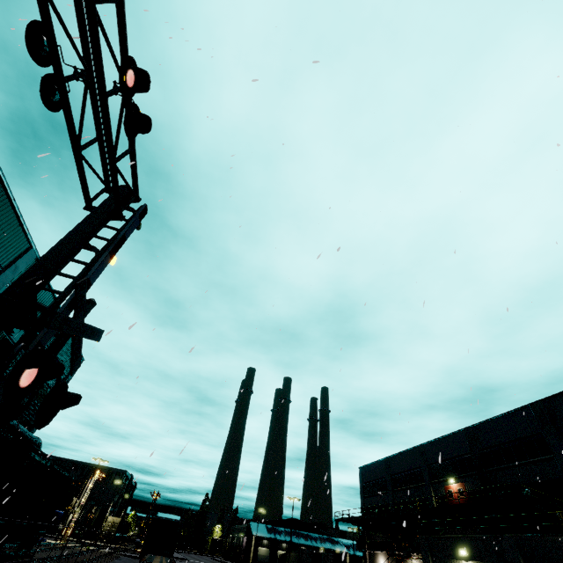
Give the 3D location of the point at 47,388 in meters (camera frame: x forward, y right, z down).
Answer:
(26.05, -21.61, 9.89)

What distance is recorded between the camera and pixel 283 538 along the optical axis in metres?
67.2

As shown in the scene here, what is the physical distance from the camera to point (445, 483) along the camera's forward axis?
3161cm

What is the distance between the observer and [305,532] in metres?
73.3

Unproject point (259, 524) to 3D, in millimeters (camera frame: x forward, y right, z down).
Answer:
(71250, -5678, 61564)

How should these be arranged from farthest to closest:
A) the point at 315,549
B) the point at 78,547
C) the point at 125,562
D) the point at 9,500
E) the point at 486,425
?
the point at 315,549, the point at 78,547, the point at 125,562, the point at 486,425, the point at 9,500

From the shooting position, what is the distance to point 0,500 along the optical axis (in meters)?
15.1

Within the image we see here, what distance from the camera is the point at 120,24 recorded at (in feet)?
17.4

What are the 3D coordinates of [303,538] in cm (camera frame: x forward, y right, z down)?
(6962, 533, 6364)

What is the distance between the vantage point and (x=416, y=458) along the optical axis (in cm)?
3669

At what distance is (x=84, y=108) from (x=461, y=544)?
31381 mm

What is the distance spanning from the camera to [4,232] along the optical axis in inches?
659

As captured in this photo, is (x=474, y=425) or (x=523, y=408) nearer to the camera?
(x=523, y=408)

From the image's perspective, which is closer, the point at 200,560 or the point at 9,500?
the point at 9,500

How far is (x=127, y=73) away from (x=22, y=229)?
18472 mm

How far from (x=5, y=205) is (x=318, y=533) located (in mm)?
94909

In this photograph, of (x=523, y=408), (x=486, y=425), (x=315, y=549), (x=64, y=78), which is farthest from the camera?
(x=315, y=549)

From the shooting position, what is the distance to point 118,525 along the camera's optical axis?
5969cm

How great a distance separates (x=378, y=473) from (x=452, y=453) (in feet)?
51.1

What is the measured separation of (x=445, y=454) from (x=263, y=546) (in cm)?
6274

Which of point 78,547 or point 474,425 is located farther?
point 78,547

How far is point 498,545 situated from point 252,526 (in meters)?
70.8

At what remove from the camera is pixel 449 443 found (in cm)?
3266
